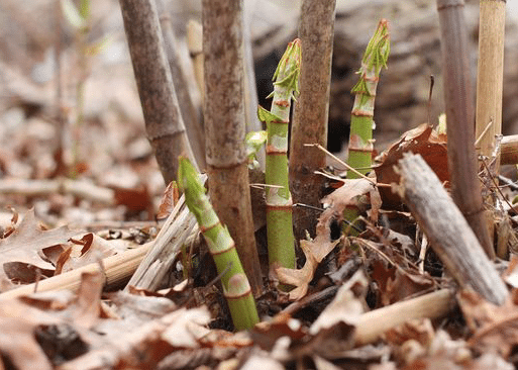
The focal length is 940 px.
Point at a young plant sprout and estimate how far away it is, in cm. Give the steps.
Position in the image: (280, 160)
Edges: (278, 265), (290, 42)
Size in pixels = √((290 - 278)² + (265 - 42)²) = 223 px
Real size ≈ 16.5 cm
Distance from the camera = focal length · real size / size in pixels = 940 · 16.5 / 223 = 69.6 cm
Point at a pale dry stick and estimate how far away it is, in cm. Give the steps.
Position in the image: (447, 229)
Edges: (401, 160), (498, 303)
Size in pixels = √((498 - 401)² + (303 - 160)²) = 173 px
Real size ≈ 11.2 cm
Distance from the camera = focal length · real size / size in pixels = 940 · 11.2 / 173 = 60.9 cm
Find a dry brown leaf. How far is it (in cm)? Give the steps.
Position in the image: (325, 233)
Edges: (290, 298), (366, 179)
Size in pixels = √((366 - 290)² + (298 - 179)²) = 141 px
Real size ≈ 10.8 cm
Distance from the camera = focal length · real size / size in pixels = 940 · 10.8 / 141 = 72.0 cm
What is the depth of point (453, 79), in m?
0.614
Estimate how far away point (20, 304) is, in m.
0.596
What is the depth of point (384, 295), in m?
0.649
